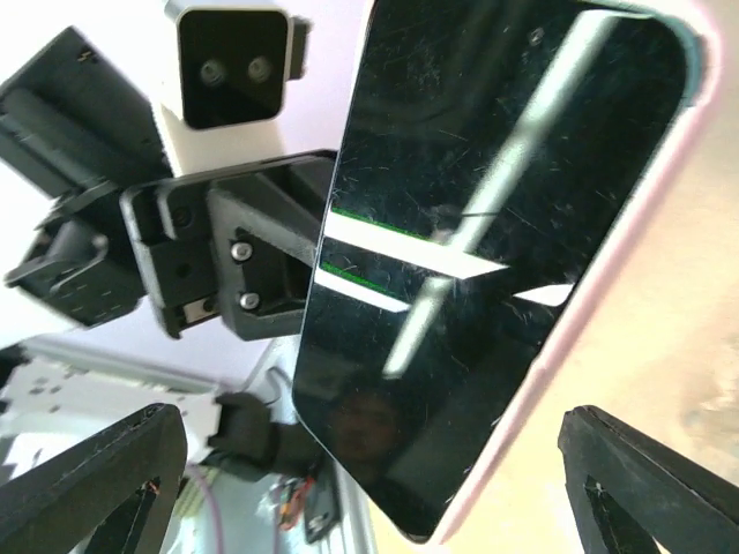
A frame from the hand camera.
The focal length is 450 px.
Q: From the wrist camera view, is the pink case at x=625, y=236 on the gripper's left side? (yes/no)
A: no
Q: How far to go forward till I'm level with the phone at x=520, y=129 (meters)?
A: 0.014 meters
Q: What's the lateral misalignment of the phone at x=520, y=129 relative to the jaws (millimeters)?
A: right by 26 millimeters
